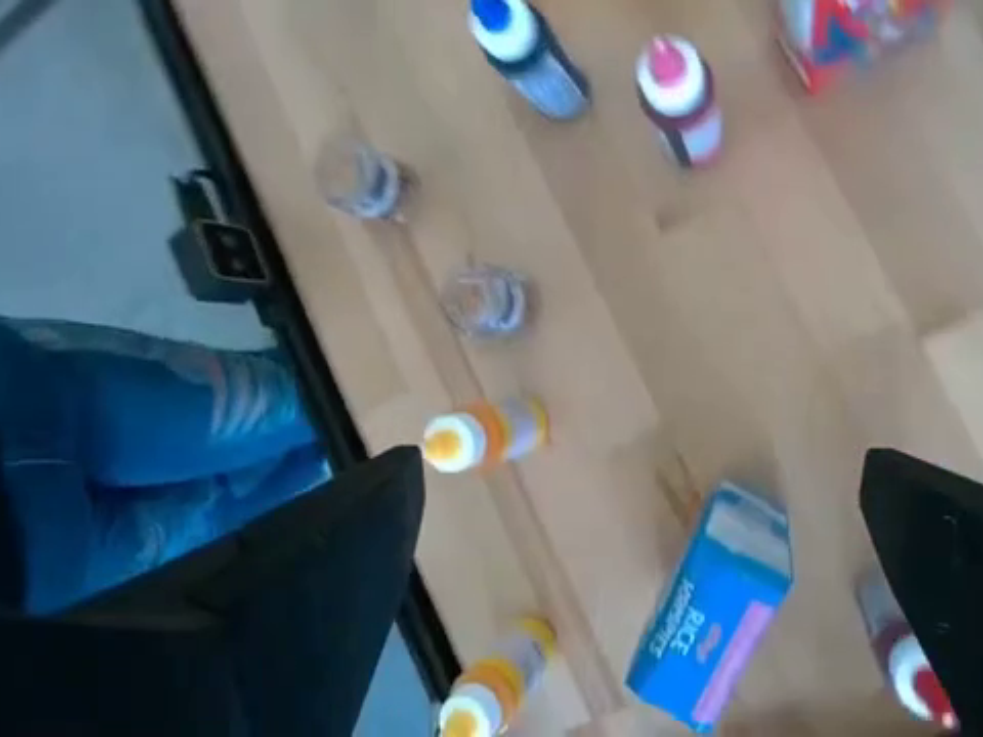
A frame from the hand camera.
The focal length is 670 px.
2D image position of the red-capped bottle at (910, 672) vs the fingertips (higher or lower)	Lower.
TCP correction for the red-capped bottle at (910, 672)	Right by 11.8 centimeters; down by 15.1 centimeters.
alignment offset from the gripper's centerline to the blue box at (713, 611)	Right by 3.7 centimeters; down by 11.9 centimeters.
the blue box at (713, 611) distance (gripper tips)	16.3 centimeters.
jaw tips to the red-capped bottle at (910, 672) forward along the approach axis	10.7 centimeters.
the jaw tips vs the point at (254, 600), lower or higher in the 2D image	Higher.
